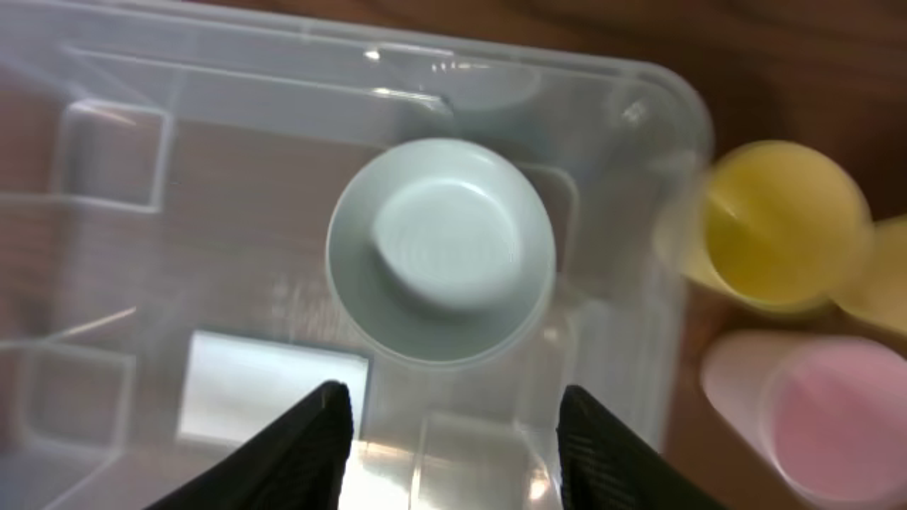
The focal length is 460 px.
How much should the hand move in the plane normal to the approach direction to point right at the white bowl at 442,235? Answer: 0.5 cm to the left; 3.8 cm down
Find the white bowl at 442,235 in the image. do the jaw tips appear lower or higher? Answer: lower
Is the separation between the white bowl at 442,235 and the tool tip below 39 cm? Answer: yes
